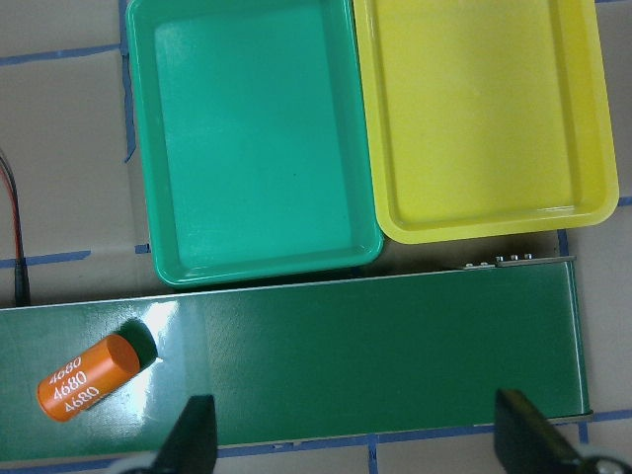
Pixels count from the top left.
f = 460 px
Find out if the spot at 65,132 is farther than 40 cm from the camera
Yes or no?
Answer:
yes
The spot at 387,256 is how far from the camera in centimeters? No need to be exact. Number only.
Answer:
52
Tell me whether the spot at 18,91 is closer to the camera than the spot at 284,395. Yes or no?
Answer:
no
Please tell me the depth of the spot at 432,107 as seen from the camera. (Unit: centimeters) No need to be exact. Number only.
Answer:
52
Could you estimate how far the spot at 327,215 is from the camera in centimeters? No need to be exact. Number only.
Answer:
52
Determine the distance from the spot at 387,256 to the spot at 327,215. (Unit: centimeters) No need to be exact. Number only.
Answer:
8
